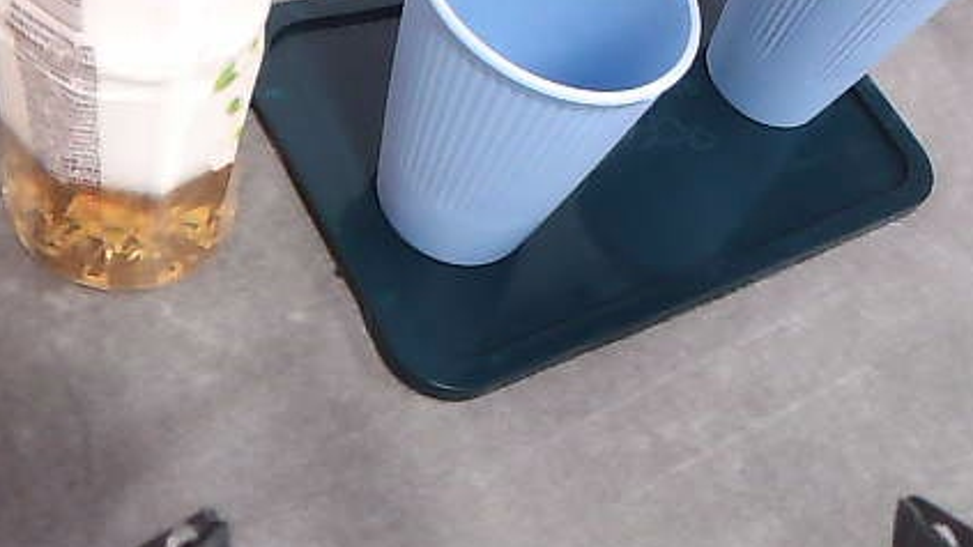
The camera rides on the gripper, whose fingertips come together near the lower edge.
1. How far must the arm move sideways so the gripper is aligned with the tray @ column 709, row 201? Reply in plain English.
0.058 m to the right, roughly.
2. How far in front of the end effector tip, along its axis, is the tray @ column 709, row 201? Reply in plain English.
0.303 m forward.
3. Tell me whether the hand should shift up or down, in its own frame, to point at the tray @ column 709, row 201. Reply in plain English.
Move the gripper down.
